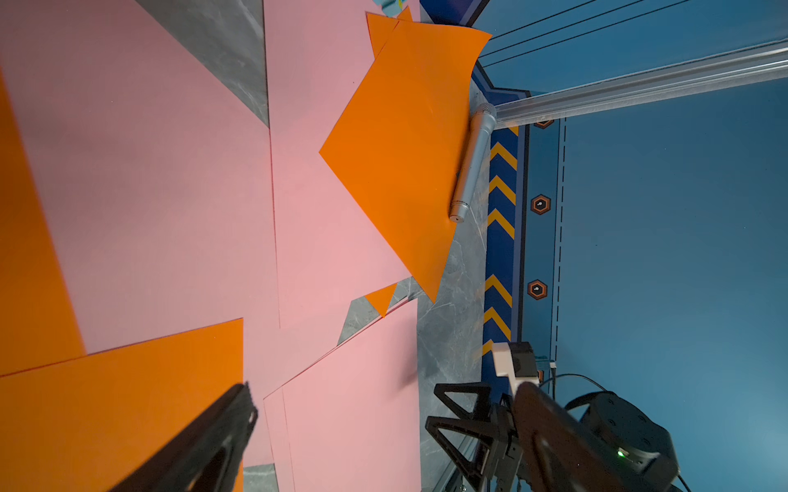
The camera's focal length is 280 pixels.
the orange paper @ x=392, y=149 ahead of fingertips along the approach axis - 10.9in.
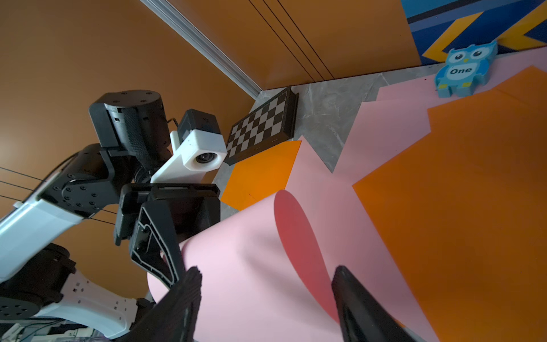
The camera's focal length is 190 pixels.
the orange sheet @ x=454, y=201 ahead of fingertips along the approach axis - 5.1in.
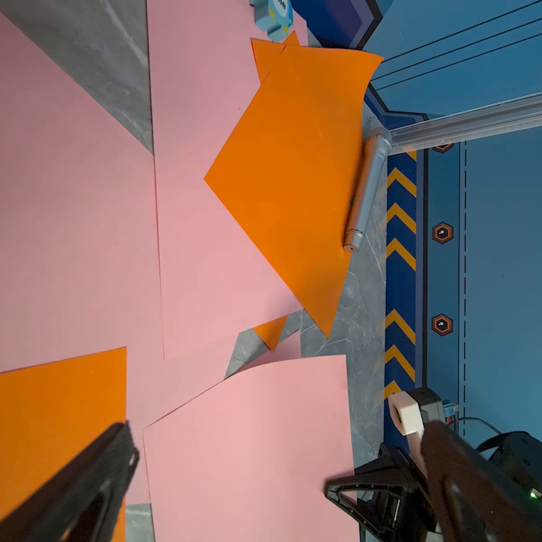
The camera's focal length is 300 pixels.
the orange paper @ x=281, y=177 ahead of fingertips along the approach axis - 11.6in.
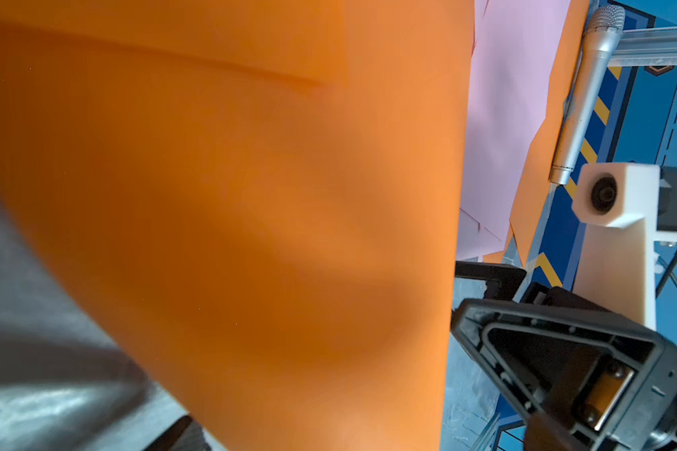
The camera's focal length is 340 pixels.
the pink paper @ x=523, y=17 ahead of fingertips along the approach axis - 10.1in.
